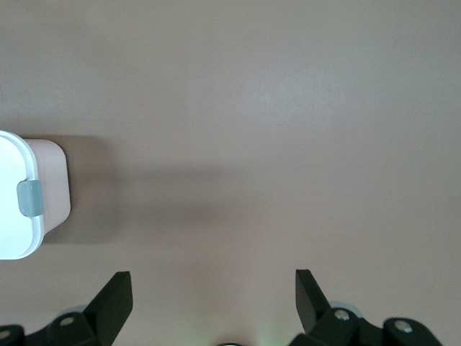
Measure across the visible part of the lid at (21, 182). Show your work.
Real size ≈ 22.0 cm
Opposite edges: (21, 138), (21, 257)
Apparent size = 257 - 138 = 119 px
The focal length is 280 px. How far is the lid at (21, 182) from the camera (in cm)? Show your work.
Distance from the camera = focal length · real size / apparent size = 280 · 22.0 / 119 = 51.8 cm
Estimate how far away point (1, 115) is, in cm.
61.9
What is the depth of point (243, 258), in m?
0.657
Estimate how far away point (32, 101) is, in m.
0.611
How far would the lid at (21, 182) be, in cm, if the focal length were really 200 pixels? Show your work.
Distance from the camera = focal length · real size / apparent size = 200 · 22.0 / 119 = 37.0 cm
